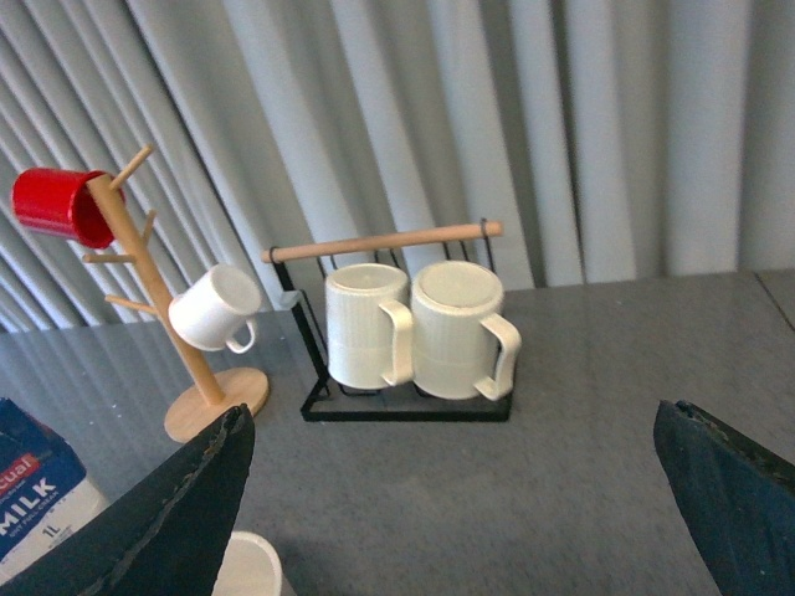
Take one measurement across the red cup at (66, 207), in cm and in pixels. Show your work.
Real span ≈ 8.8 cm
Edge pixels: (12, 204), (100, 210)
Span in the image = √((100 − 12)² + (210 − 204)²) = 88 px
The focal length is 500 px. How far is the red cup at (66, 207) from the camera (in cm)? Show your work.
Depth = focal length × real span / span in the image = 500 × 8.8 / 88 = 50.0 cm
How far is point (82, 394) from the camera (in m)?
0.749
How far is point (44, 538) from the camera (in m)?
0.353
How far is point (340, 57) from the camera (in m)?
0.588
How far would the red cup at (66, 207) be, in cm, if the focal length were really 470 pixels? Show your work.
Depth = focal length × real span / span in the image = 470 × 8.8 / 88 = 47.0 cm
